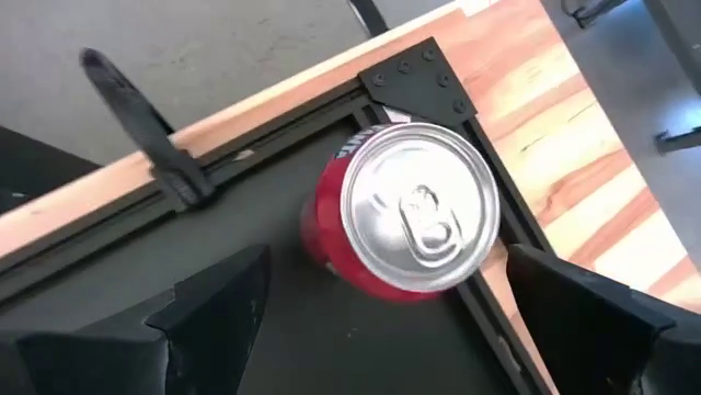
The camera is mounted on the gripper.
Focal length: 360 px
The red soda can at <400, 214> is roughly 63 mm across.
